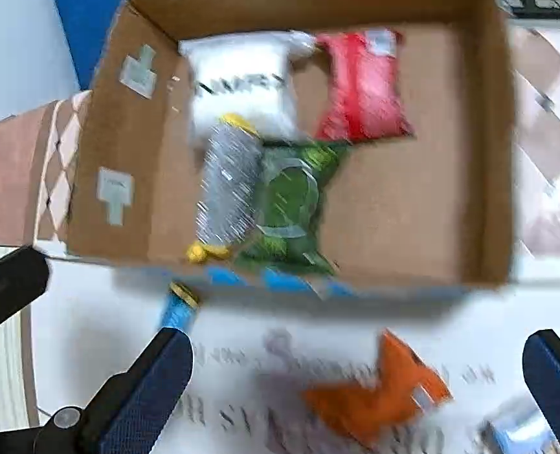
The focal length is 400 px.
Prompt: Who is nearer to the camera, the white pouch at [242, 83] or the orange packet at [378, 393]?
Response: orange packet

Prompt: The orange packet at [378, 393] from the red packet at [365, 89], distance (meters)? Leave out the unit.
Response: 0.226

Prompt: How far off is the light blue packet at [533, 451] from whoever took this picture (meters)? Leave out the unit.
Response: 0.216

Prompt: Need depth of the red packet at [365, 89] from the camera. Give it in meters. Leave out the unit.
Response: 0.287

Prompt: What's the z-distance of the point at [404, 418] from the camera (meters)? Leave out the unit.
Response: 0.252

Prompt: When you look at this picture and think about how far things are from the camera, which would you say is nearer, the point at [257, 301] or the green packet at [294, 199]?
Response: green packet at [294, 199]

